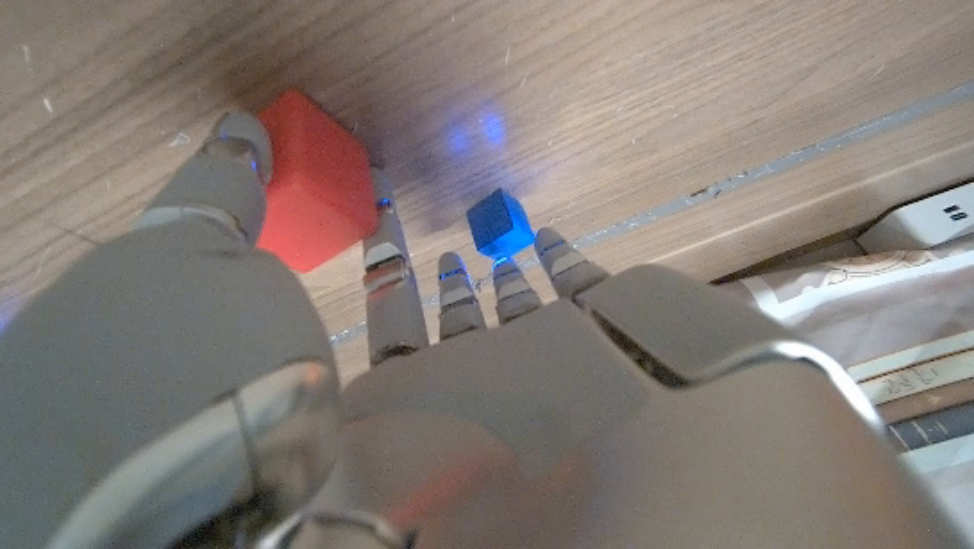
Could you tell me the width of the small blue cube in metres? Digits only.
0.031
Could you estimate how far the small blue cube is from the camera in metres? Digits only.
0.209
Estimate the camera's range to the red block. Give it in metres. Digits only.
0.125
